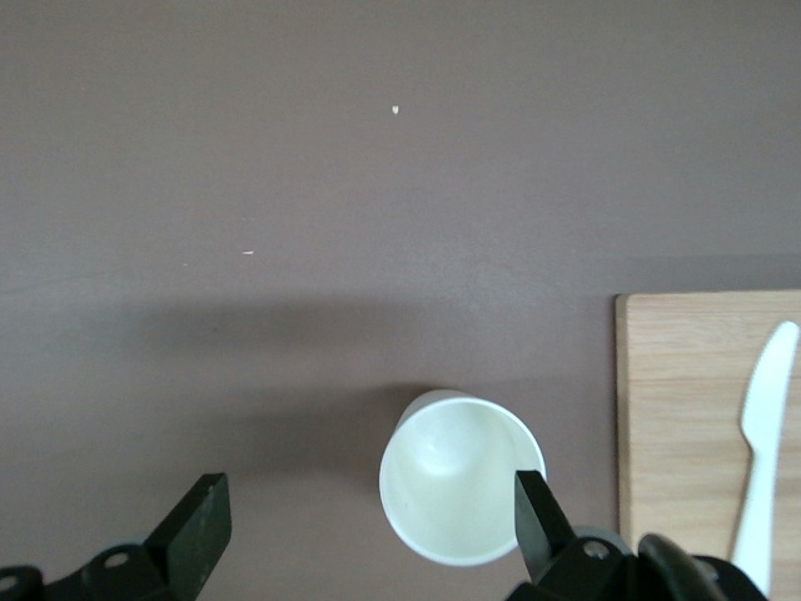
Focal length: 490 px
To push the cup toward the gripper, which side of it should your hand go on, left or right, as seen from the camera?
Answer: right
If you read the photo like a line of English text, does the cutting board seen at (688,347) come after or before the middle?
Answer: after
